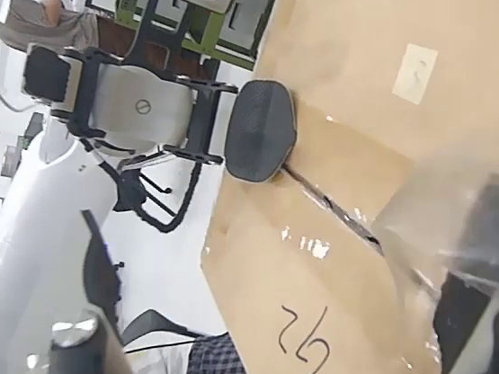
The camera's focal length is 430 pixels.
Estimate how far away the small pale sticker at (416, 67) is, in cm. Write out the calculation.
Actual span: about 2.1 cm
Opposite edges: (405, 99), (424, 46)
Span in the image = sqrt((424 - 405)^2 + (99 - 46)^2) = 56 px
Depth = focal length * actual span / span in the image = 430 * 2.1 / 56 = 16.1 cm
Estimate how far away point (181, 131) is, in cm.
26.9
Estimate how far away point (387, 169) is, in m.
0.173
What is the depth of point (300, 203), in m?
0.230
